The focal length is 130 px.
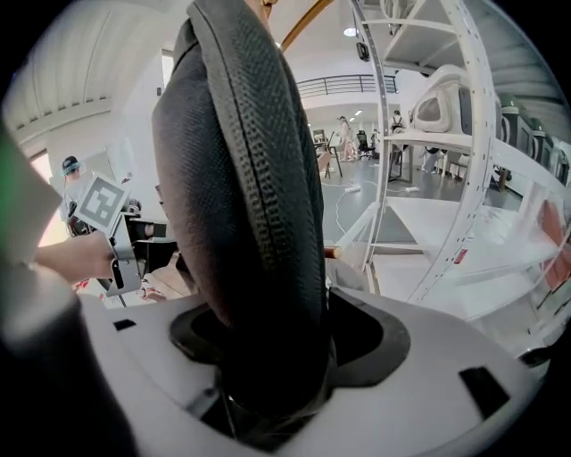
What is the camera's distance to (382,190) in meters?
0.668

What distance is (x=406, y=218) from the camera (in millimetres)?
497

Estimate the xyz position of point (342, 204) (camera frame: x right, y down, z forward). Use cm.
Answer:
(67.3, -23.0, 153.5)

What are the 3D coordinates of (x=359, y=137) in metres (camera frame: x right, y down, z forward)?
(2.561, -3.023, 3.902)

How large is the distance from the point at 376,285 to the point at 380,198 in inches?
22.85

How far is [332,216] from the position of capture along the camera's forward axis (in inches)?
53.66

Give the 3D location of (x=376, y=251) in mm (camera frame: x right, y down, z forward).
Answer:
(716, 217, 943)

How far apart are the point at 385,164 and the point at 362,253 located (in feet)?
2.224

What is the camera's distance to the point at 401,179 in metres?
1.916

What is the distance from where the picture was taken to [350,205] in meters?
1.485

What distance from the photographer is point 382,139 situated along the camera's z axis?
53.5cm

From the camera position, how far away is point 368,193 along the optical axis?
65.88 inches

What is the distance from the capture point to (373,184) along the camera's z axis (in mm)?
1927

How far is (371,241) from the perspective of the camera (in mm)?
861
